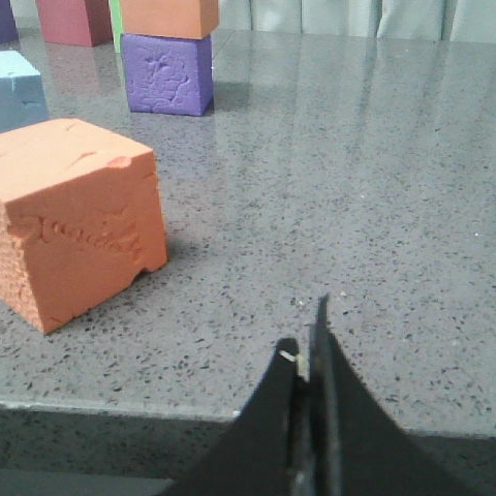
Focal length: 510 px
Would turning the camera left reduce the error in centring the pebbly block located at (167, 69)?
yes
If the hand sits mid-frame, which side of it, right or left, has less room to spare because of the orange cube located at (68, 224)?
left
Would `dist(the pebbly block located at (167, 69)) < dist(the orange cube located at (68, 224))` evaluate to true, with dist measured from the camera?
no
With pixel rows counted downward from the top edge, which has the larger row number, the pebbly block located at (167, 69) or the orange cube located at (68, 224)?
the orange cube
